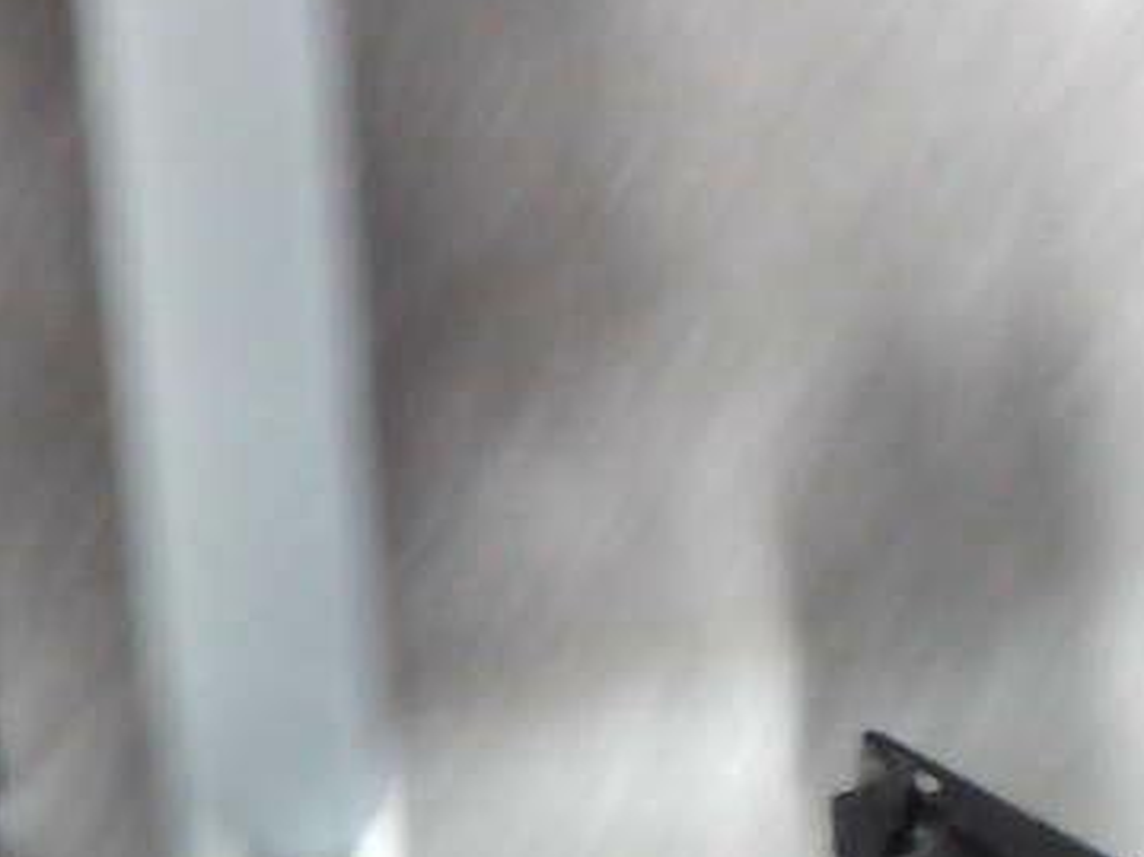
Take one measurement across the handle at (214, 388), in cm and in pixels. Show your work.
True size ≈ 2.4 cm
Edge pixels: (112, 396), (366, 377)
Size in pixels = sqrt((366 - 112)^2 + (396 - 377)^2) = 255 px
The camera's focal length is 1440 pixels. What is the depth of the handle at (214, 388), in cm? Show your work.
Depth = focal length * true size / size in pixels = 1440 * 2.4 / 255 = 13.6 cm
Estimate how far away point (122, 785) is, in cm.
13.6
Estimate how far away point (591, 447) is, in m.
0.14
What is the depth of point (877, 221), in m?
0.15
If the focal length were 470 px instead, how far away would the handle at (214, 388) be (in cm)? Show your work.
Depth = focal length * true size / size in pixels = 470 * 2.4 / 255 = 4.4 cm
